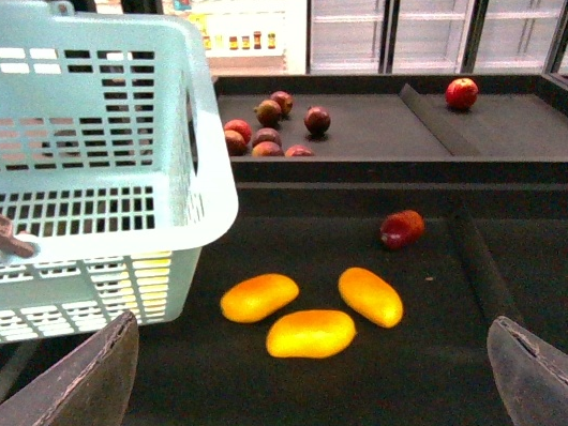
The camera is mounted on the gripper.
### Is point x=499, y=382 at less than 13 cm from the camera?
yes

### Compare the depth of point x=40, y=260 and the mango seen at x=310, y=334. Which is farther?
the mango seen at x=310, y=334

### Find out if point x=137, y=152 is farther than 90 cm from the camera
no

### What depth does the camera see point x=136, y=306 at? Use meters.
Maybe 0.352 m.

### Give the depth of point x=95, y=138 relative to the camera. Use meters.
Somewhere near 0.494 m.

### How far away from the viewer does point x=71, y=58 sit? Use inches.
17.0 in, roughly.

